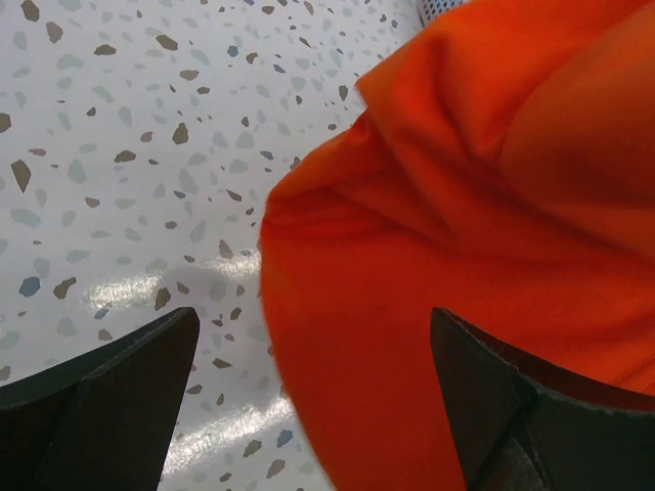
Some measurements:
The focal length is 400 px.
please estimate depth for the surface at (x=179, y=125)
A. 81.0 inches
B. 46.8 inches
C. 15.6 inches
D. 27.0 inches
C
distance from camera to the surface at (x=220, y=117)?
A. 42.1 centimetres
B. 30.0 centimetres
A
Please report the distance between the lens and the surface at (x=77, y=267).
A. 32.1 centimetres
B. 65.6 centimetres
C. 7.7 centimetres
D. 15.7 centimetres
A
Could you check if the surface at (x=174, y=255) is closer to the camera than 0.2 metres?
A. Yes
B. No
B
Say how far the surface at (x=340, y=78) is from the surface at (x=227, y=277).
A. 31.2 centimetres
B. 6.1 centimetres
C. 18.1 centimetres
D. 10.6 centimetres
A
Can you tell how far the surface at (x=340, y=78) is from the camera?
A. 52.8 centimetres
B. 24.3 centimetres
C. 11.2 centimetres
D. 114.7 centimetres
A
